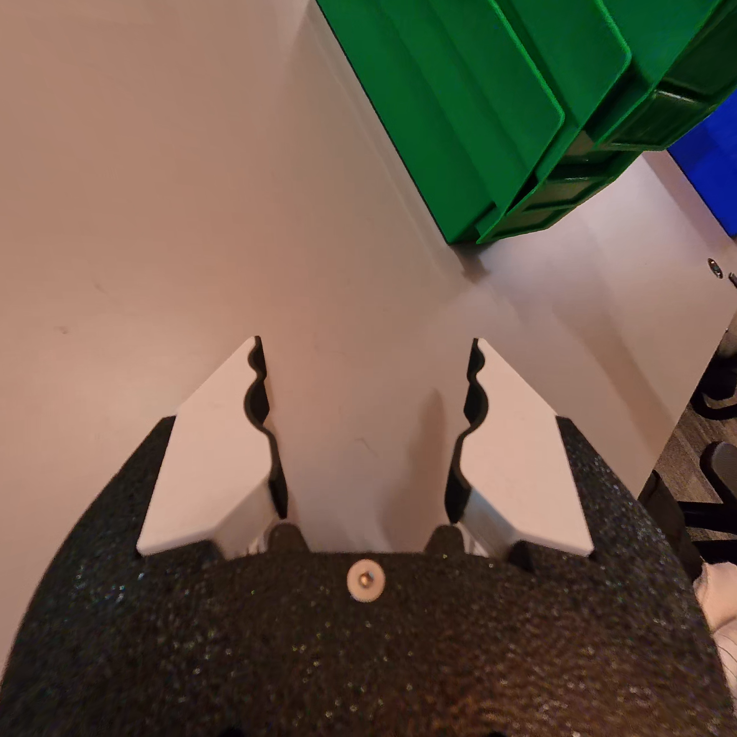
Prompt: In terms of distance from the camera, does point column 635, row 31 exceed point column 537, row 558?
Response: Yep

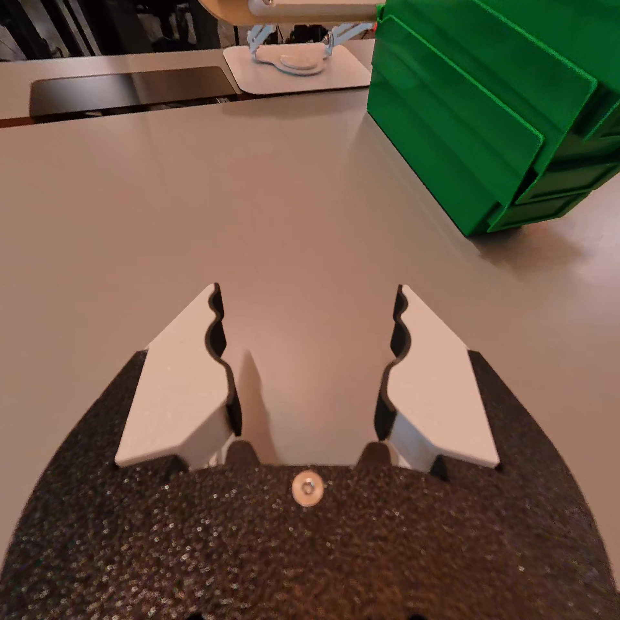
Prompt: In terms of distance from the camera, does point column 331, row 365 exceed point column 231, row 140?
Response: Nope

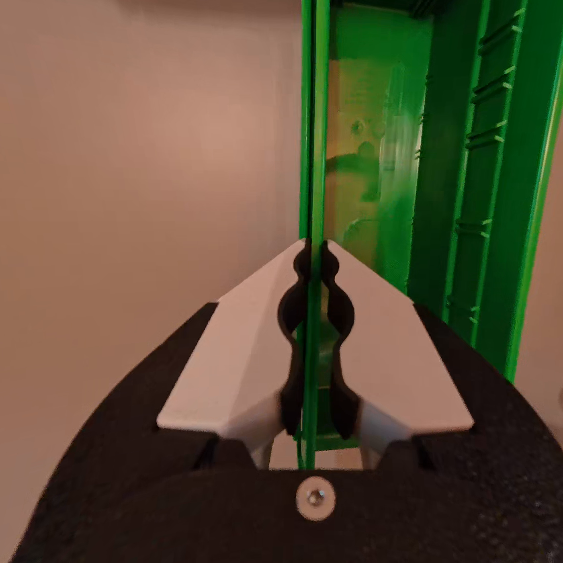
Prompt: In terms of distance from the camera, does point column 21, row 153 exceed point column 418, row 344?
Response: Yep

